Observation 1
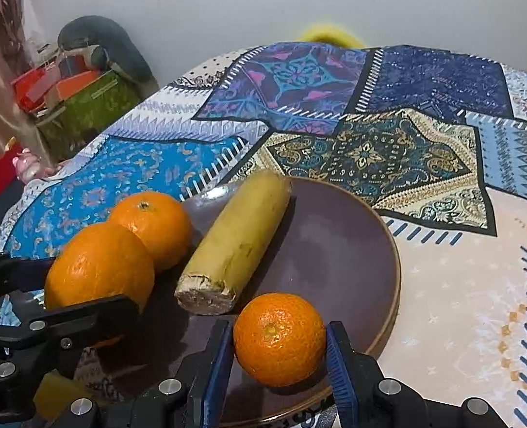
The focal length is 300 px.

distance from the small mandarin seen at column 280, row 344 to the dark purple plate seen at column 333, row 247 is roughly 9.7 cm
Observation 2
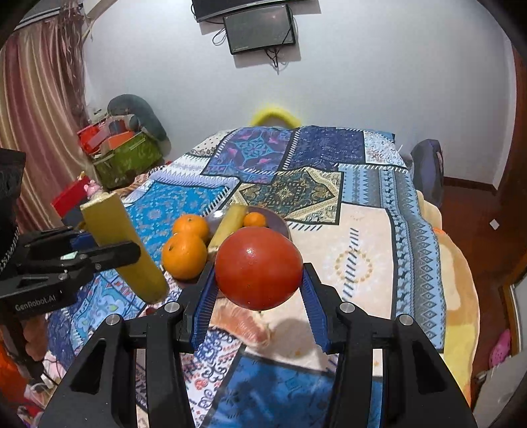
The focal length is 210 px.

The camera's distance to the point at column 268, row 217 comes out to 34.4 cm.
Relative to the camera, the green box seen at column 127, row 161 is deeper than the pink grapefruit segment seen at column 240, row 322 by 103.3 cm.
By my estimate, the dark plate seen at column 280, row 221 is 33.0 cm from the camera.
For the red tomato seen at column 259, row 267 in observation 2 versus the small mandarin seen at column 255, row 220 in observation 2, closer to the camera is the red tomato.
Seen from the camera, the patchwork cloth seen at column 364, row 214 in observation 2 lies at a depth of 32.5 cm.
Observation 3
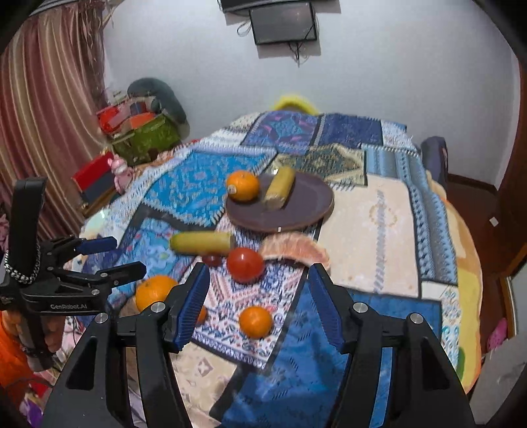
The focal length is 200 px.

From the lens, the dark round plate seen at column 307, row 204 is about 34.6 cm away.
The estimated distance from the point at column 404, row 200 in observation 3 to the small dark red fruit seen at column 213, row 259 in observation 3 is 35.7 cm.
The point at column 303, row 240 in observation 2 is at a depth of 30.9 cm.
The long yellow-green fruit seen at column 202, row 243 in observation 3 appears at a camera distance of 29.5 cm.
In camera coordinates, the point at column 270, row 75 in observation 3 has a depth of 113.0 cm.
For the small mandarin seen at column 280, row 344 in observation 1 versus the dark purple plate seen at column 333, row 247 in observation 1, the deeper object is the dark purple plate.
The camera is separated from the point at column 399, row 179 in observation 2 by 38.4 cm.
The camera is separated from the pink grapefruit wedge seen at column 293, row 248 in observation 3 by 26.4 cm.
